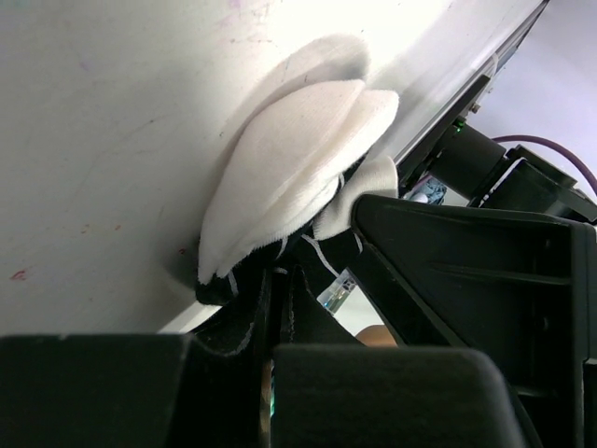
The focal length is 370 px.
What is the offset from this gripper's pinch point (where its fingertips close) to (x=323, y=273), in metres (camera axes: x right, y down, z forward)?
(0.017, 0.002, 0.006)

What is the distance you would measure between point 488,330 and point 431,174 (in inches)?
11.29

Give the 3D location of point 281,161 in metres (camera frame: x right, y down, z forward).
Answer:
(-0.004, -0.015, 0.082)

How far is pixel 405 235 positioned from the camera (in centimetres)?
13.9

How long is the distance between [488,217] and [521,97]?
0.57m

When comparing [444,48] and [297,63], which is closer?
[297,63]

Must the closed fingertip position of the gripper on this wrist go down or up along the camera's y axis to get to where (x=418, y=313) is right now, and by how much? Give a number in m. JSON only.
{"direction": "down", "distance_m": 0.025}

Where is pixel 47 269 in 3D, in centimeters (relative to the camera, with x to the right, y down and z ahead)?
(-4.3, 0.7, 6.3)

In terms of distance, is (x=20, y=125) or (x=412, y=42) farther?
(x=412, y=42)

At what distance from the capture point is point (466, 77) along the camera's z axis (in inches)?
13.31

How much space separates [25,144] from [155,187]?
0.03 m

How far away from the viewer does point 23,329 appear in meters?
0.07

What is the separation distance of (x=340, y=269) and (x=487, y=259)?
0.06 m

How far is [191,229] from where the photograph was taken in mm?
96

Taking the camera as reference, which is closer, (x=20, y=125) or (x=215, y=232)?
(x=20, y=125)

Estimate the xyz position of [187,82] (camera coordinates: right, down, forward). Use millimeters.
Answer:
(-18, -24, 62)

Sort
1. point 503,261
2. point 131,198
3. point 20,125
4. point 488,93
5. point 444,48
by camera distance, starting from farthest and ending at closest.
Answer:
1. point 488,93
2. point 444,48
3. point 503,261
4. point 131,198
5. point 20,125

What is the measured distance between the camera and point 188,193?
84 millimetres

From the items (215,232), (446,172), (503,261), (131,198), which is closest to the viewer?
(131,198)

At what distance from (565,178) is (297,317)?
1.113 ft

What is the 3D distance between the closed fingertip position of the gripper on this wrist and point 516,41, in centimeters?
52.2

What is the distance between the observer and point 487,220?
0.453ft

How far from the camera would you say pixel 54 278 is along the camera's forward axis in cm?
6.5

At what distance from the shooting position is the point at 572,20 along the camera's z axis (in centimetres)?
48.9

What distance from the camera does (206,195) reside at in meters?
0.09

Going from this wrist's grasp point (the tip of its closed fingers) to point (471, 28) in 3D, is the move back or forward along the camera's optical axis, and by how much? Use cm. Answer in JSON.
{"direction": "forward", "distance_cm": 6.8}

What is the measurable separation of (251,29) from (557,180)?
13.77 inches
